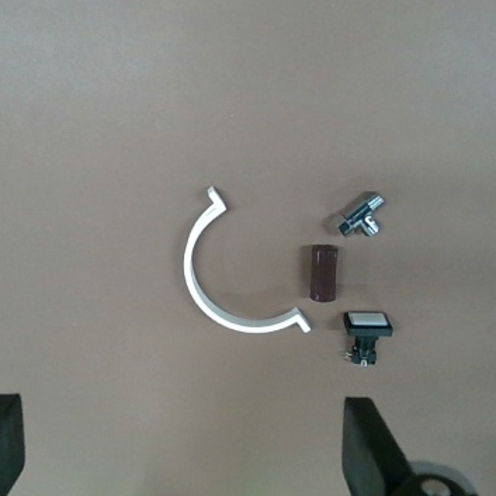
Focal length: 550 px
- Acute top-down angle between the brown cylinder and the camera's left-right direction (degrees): 89°
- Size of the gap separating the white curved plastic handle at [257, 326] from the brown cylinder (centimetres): 2.0 centimetres
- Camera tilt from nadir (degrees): 15°
